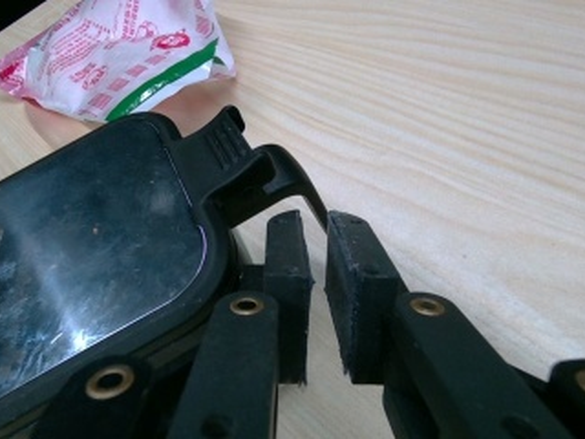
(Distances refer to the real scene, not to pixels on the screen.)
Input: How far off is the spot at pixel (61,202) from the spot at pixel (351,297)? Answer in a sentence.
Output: I'd say 8.3cm.
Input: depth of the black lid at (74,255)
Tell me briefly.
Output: 9.8cm, roughly.
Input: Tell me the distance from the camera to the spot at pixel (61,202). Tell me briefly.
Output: Close to 10.7cm.
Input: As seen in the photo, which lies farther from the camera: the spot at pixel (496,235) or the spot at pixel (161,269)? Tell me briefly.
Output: Probably the spot at pixel (496,235).
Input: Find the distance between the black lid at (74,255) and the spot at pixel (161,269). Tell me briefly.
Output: Looks like 2.5cm.
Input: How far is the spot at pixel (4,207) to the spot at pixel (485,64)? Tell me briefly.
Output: Estimated: 23.0cm.
